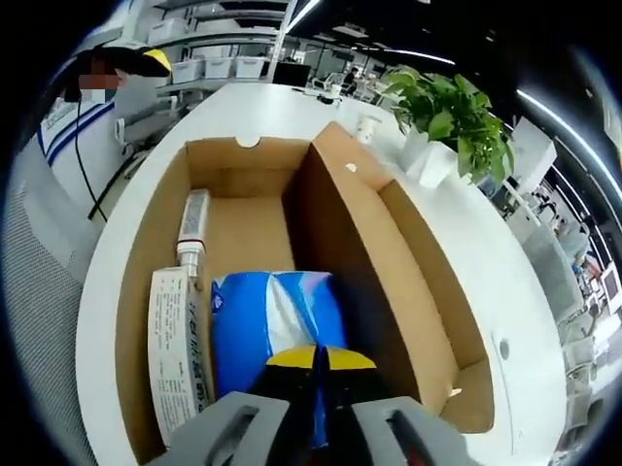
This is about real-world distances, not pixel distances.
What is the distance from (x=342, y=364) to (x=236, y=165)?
0.230 meters

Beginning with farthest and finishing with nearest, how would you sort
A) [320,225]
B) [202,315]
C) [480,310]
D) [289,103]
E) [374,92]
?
1. [374,92]
2. [289,103]
3. [480,310]
4. [320,225]
5. [202,315]

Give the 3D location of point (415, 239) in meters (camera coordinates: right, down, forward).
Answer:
(0.130, -0.015, 0.261)

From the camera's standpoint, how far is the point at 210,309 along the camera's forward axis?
0.162 meters

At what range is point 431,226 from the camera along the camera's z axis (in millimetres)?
351

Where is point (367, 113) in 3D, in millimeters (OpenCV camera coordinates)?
(268, -775, 947)

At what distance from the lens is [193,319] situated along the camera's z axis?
116mm

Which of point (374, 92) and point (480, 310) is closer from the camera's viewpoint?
point (480, 310)

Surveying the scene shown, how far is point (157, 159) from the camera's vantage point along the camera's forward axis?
27.3 centimetres

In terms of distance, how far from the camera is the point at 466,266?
1.032 feet

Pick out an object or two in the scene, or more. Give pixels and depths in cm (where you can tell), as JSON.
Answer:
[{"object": "box", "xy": [136, 282]}, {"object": "tube", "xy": [192, 221], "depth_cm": 17.9}, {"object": "small white bottle", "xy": [366, 128], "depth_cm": 49.2}, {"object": "plant", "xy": [449, 115], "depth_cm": 27.9}, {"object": "mesh office chair", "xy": [39, 291]}, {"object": "blue soft tissue pack", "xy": [255, 325], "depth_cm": 11.5}]

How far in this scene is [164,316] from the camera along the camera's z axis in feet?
0.302

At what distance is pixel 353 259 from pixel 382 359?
0.072m

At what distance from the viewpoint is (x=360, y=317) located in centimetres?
13.6

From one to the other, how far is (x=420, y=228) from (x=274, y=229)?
193mm

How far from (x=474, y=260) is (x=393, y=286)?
1.144 feet

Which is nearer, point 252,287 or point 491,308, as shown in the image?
point 252,287

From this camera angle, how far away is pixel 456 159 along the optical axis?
390 millimetres
